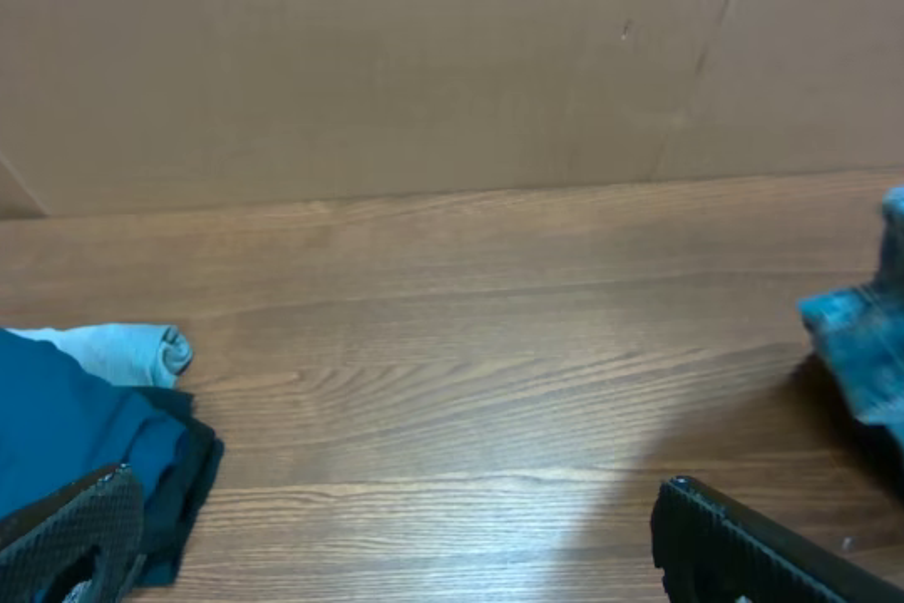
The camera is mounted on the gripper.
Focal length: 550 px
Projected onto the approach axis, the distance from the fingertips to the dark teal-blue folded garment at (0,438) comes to 24.7 cm.
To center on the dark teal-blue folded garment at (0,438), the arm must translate left.
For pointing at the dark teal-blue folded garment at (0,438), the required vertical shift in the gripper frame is down.
